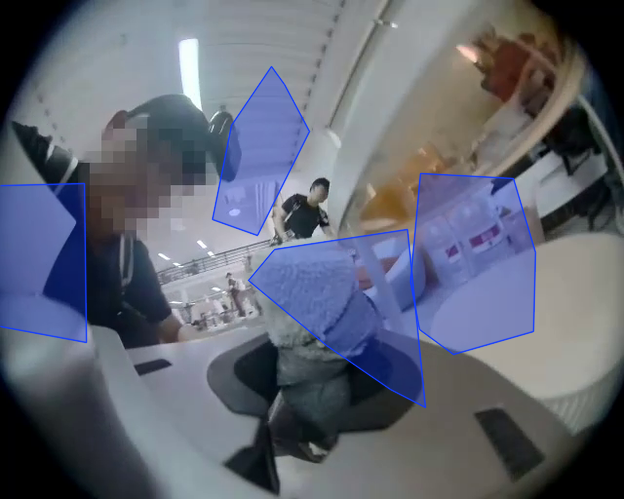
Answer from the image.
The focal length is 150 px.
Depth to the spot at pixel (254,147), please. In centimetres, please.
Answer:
227
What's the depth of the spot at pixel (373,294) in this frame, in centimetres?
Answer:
93
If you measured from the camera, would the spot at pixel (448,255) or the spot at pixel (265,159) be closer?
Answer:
spot at pixel (448,255)
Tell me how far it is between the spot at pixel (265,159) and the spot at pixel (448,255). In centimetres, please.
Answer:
324
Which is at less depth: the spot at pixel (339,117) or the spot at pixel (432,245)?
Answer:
spot at pixel (432,245)
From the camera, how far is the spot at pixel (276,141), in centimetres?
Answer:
236
